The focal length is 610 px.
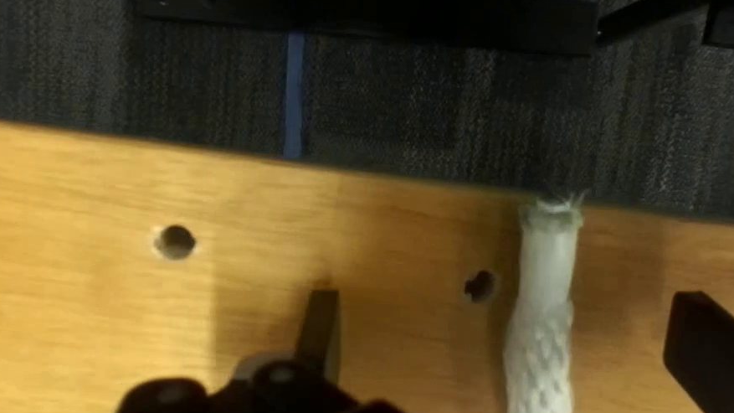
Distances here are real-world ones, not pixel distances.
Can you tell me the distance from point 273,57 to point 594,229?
0.79 meters

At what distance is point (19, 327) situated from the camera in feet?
0.53

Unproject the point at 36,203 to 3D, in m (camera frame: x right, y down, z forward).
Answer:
(-0.082, -0.001, 0.157)

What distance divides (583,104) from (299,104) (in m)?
0.41

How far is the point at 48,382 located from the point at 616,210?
0.15 metres

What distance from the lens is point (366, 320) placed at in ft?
0.53

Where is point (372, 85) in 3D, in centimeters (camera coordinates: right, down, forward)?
(0.9, -17.1, 89.1)

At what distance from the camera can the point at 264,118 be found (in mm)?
903

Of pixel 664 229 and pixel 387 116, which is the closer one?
pixel 664 229

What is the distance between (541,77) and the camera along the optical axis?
34.83 inches

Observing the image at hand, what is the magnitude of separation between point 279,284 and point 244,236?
15 millimetres

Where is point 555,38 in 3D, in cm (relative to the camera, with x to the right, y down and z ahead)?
(26.5, -23.6, 87.2)

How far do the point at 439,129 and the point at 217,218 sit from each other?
2.490ft

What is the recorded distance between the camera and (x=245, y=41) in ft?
2.92

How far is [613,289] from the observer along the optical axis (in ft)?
0.53

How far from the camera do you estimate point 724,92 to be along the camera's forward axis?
886 mm

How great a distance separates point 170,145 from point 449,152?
763 mm

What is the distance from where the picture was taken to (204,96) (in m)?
0.90

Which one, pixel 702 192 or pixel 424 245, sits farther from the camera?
pixel 702 192

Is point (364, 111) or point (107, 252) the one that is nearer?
point (107, 252)

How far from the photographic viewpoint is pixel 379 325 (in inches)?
6.38
